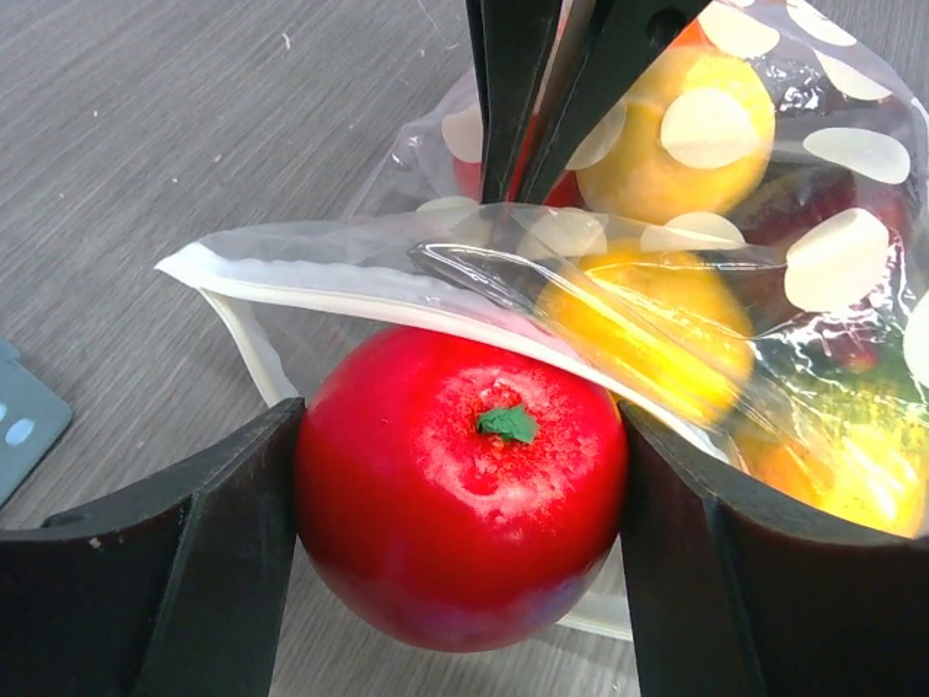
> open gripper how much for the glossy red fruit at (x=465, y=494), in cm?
6.7cm
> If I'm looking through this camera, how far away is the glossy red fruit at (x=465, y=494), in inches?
3.9in
